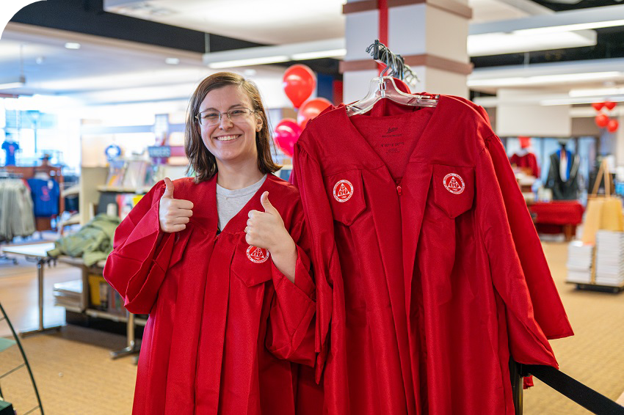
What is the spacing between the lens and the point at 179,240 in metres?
1.83

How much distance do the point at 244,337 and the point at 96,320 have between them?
474 cm

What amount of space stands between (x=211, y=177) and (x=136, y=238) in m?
0.31

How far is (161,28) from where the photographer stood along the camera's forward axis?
9547 millimetres

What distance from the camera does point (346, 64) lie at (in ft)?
14.4

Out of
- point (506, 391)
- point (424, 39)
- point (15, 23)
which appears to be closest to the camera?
point (506, 391)

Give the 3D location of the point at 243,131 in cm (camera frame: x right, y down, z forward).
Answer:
(-20, -22, 177)

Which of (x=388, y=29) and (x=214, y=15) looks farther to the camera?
(x=214, y=15)

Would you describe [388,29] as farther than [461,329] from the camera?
Yes

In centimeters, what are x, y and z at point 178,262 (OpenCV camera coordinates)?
(-40, 17, 182)

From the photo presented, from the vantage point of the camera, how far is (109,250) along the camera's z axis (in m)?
5.32

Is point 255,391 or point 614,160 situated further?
point 614,160

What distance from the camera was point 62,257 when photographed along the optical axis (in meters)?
5.40

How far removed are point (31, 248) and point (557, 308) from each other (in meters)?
5.17

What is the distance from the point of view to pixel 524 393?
4195 millimetres

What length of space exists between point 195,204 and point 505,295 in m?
0.95

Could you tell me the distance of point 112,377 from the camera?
14.9 ft

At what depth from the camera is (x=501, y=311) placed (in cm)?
168

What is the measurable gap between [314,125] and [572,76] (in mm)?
9327

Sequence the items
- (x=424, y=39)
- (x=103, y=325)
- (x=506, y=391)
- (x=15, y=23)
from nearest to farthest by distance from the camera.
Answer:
(x=506, y=391) < (x=424, y=39) < (x=103, y=325) < (x=15, y=23)

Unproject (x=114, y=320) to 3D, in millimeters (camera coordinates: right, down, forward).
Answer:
(-1883, 1072, 5723)

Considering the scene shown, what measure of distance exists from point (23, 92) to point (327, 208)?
17.5 meters

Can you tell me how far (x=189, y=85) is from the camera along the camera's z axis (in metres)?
14.9
